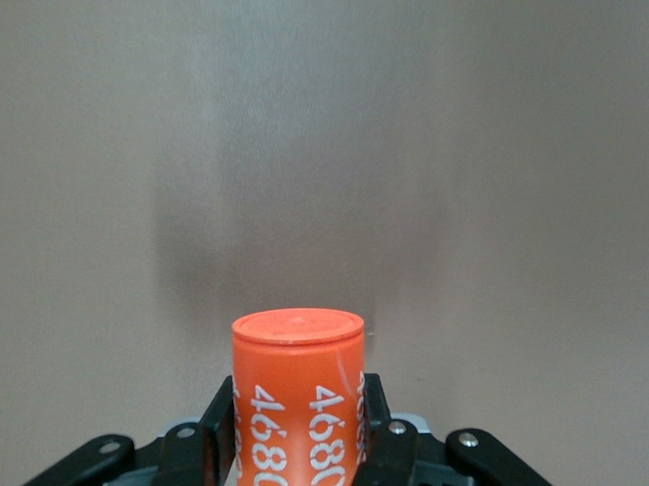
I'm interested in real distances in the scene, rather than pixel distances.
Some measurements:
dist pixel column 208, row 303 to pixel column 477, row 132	15.1 cm
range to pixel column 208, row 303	17.8 cm
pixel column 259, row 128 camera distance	18.0 cm
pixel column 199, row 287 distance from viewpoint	17.7 cm
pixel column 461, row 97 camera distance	18.9 cm
